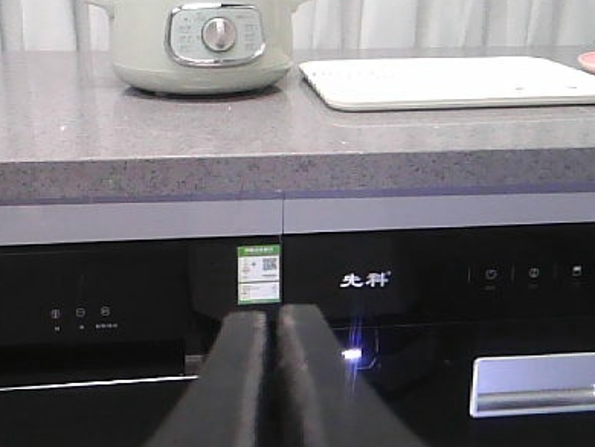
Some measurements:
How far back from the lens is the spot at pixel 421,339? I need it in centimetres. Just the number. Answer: 79.2
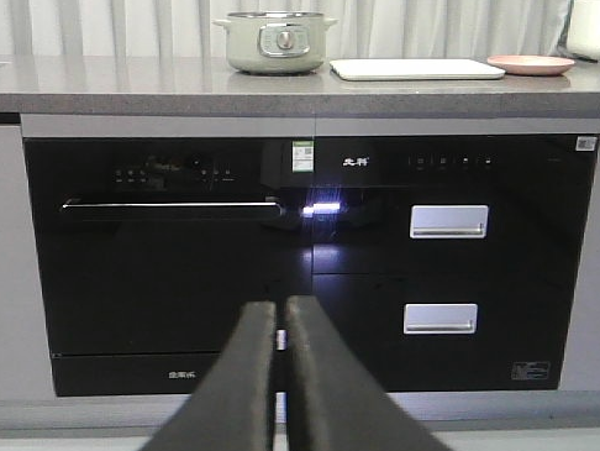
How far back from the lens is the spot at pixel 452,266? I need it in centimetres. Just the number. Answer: 138.5
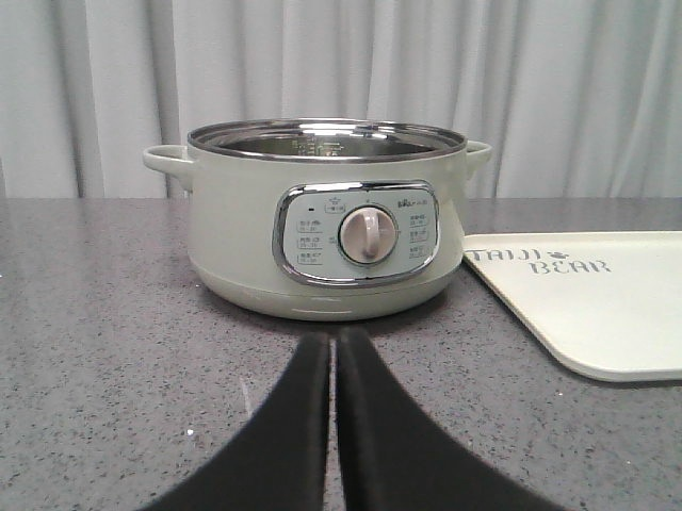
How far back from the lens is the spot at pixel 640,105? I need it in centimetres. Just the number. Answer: 78.3
